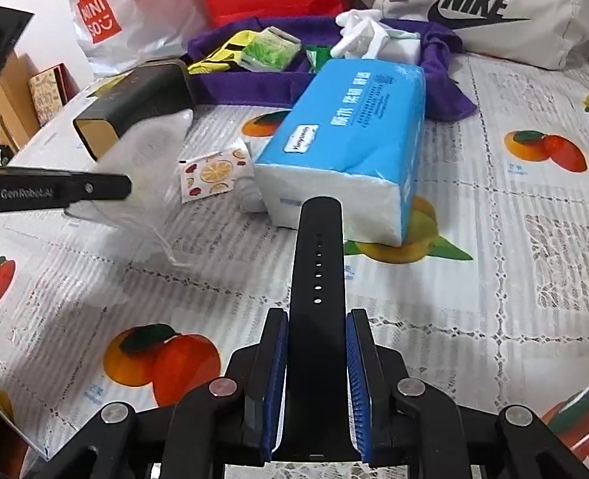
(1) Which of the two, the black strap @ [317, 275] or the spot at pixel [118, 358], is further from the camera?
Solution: The spot at pixel [118, 358]
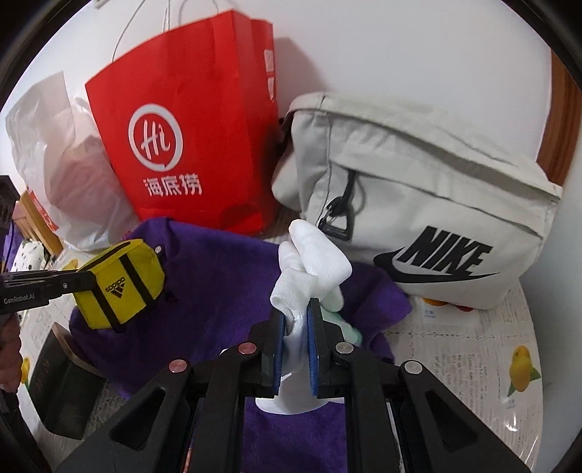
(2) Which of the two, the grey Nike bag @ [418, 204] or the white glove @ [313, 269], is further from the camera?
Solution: The grey Nike bag
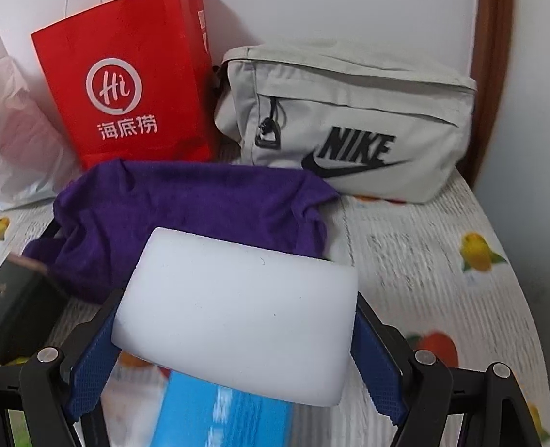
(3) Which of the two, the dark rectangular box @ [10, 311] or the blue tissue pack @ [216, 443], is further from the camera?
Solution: The dark rectangular box
